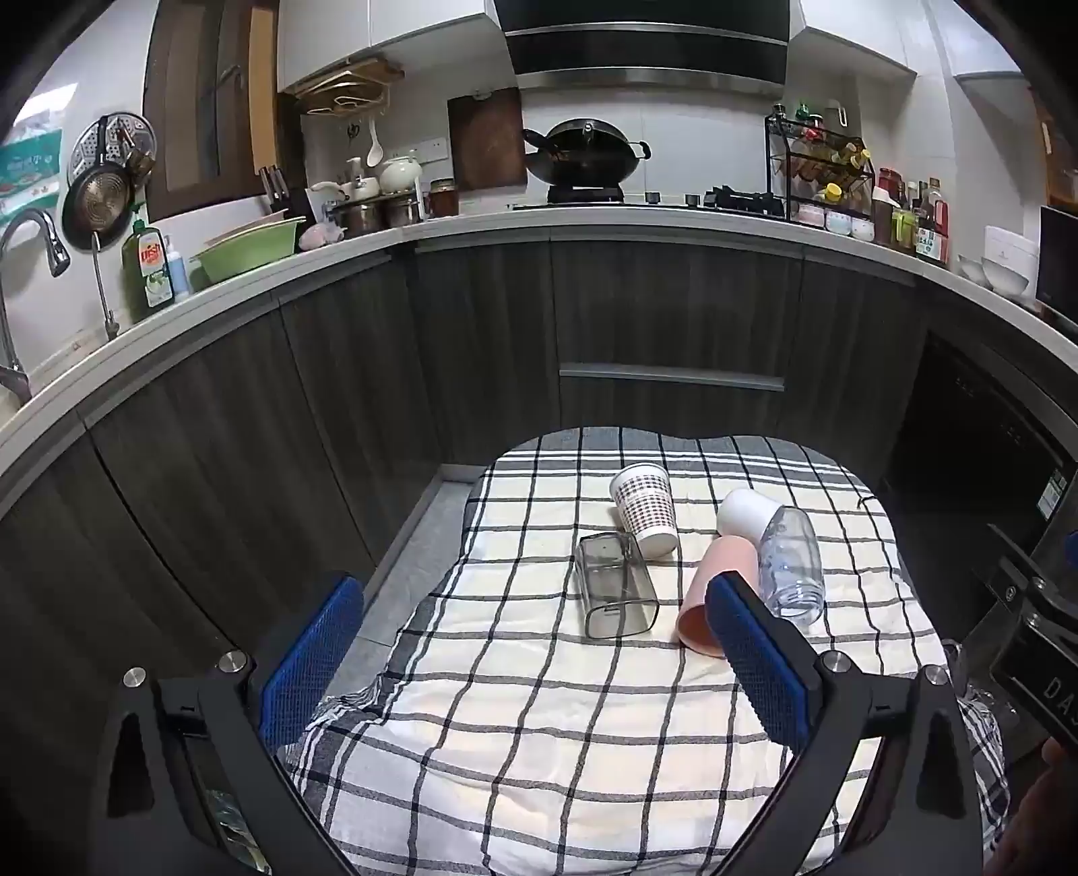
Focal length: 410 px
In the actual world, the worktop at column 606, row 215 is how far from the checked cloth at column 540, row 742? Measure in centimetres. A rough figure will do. About 91 cm.
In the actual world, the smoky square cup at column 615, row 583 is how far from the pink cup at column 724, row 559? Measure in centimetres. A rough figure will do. About 12 cm.
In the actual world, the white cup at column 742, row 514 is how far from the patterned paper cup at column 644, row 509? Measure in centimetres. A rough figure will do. About 11 cm.
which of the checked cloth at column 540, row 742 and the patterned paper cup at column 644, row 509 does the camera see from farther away The patterned paper cup is further away.
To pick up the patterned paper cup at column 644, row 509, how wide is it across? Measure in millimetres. It's about 61 mm across.
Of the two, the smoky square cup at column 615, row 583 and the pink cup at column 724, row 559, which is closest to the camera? Looks like the pink cup.
